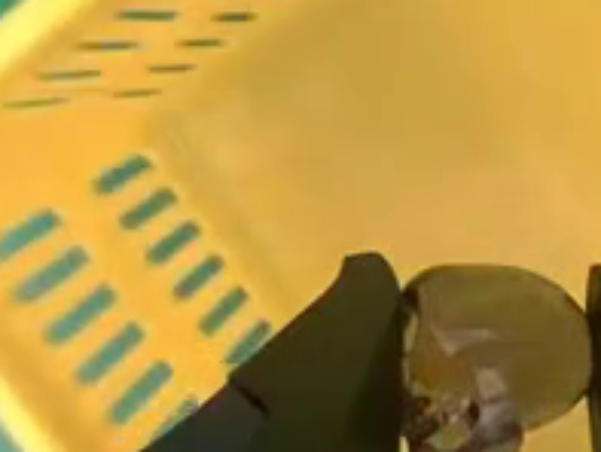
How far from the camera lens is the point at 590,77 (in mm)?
146

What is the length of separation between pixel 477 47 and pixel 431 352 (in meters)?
0.069

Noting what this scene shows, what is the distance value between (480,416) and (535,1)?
7.5 cm

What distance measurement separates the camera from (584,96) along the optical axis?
148 millimetres

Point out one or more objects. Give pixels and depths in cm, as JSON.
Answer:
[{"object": "dark brown trinket", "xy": [492, 361], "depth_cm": 9.5}]

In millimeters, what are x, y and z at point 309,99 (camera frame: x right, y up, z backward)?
(2, 21, -162)

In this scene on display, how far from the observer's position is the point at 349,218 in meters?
0.166

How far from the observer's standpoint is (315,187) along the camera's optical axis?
16.7 cm

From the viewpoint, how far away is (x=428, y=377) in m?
0.096

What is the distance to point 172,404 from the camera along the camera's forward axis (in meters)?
0.146

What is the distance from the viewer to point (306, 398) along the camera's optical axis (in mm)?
75

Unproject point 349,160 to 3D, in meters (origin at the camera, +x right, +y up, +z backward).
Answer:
(0.008, 0.011, -0.163)

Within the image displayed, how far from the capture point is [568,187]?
15.3 cm
